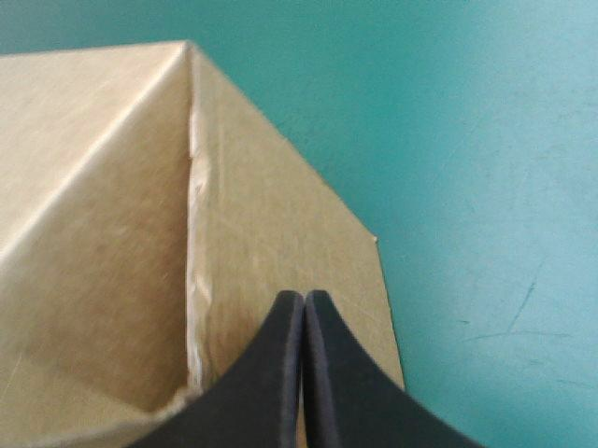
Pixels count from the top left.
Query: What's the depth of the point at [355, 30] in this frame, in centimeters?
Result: 35 centimeters
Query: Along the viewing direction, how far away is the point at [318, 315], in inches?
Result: 4 inches
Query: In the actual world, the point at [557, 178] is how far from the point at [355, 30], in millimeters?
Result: 182 millimeters
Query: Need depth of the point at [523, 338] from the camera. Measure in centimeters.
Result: 23 centimeters
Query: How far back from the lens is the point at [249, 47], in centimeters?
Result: 40 centimeters
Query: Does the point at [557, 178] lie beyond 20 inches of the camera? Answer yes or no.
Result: No
